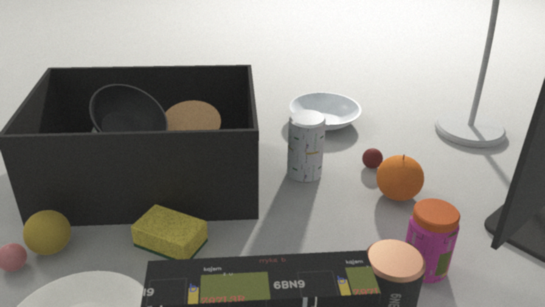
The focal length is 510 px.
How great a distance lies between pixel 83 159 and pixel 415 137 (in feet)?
2.22

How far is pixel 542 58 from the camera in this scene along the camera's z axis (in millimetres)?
1511

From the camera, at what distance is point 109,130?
2.754 feet

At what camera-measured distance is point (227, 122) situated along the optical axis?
3.433ft

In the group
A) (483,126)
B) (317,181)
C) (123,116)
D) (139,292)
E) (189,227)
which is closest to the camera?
(139,292)

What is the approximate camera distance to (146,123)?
880 millimetres

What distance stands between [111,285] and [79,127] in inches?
16.67

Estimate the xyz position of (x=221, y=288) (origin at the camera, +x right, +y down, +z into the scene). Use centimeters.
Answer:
(-4.8, 12.6, 47.9)

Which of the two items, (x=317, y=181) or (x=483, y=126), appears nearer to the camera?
(x=317, y=181)

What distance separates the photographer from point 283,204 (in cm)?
89.6

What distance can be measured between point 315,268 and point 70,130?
0.71m

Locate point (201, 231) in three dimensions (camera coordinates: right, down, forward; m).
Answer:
(-0.109, 0.118, 0.782)

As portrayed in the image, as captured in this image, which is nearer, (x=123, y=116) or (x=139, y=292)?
(x=139, y=292)

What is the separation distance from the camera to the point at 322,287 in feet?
1.58

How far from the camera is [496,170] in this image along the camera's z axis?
39.40 inches

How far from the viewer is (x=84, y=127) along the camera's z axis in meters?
1.03

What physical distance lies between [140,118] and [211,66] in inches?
7.14
